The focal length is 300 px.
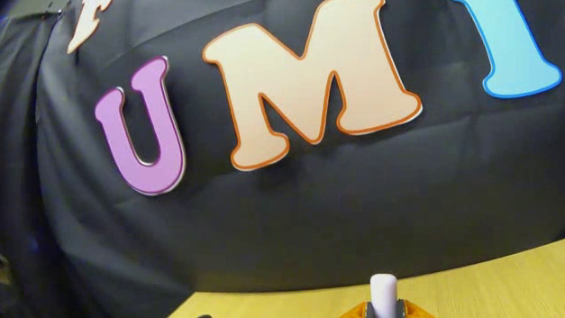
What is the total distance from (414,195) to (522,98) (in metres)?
0.28

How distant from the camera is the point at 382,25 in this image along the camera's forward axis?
43.3cm

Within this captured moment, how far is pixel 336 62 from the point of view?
0.47 meters

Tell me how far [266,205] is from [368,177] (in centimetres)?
20.6

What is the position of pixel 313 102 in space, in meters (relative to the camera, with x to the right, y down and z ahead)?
(0.049, -0.111, 0.492)

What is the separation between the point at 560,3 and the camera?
0.933 feet

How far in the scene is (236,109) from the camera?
53.9cm

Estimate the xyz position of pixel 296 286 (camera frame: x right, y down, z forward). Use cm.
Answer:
(1.2, 31.1, 57.4)

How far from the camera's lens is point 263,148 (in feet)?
1.75

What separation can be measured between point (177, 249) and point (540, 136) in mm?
824

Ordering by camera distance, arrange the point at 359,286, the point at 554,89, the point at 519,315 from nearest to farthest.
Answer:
the point at 519,315 < the point at 554,89 < the point at 359,286

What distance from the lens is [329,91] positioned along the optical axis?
0.48 meters

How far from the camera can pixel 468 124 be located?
1.317 feet

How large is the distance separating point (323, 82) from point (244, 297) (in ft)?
1.84

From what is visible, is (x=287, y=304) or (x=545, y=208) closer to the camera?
(x=545, y=208)

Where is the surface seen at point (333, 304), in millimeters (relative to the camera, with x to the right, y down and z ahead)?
(78, 308, 476)

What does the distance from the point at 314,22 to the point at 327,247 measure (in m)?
0.48

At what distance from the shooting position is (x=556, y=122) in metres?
0.33

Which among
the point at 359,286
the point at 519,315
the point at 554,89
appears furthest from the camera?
the point at 359,286

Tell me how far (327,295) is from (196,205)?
342 mm

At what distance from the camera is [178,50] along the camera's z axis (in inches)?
21.80

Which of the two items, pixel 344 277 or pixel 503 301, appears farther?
pixel 344 277

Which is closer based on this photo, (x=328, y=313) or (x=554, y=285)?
(x=554, y=285)
